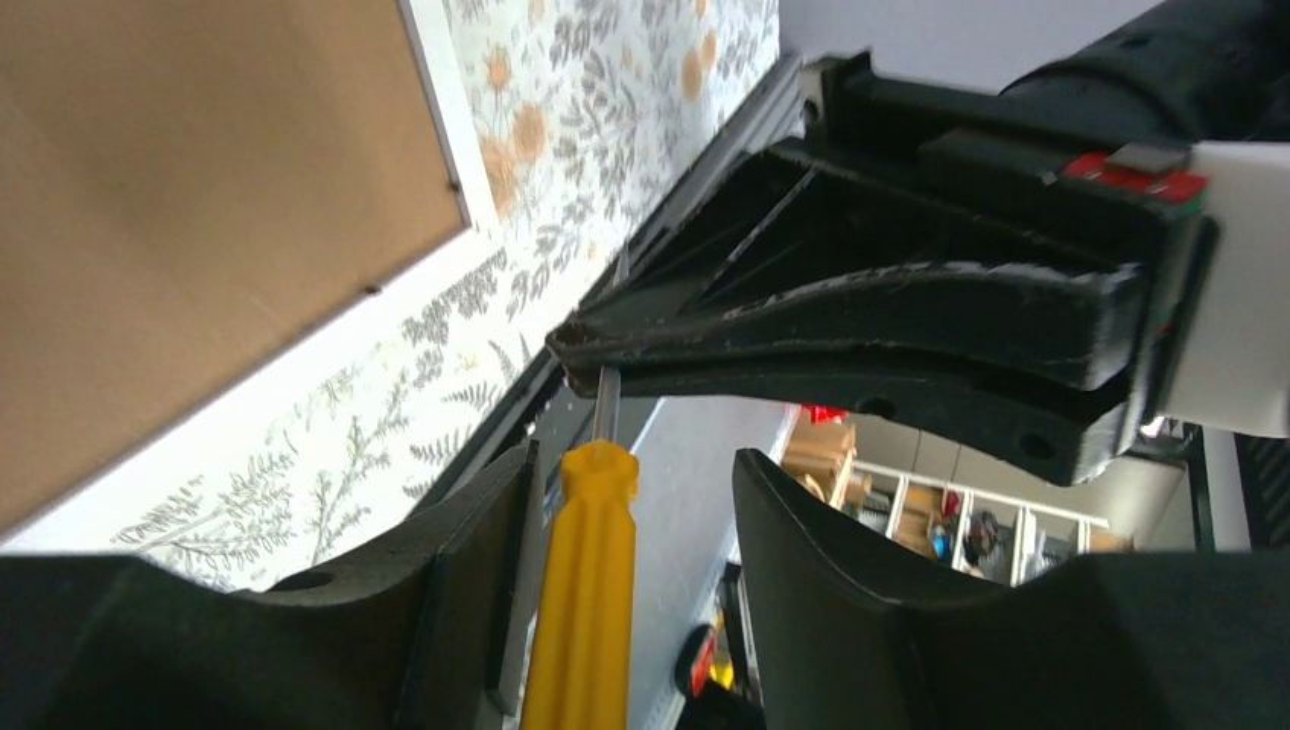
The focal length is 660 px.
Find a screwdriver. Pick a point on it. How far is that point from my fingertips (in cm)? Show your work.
Where the fingertips would meet: pixel (638, 454), depth ≈ 14.9 cm
Screwdriver: pixel (580, 662), depth ≈ 10.1 cm
Forward = object depth − fingertip depth = 10.1 − 14.9 = -4.8 cm
Right of the fingertips ≈ -0.8 cm
Down from the fingertips ≈ 2.6 cm
Straight-line distance = √(forward² + right² + down²) = √((-4.8)² + (-0.8)² + 2.6²) = 5.5 cm
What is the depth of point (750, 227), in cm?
17.6
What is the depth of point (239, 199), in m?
0.20
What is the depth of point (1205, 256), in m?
0.12
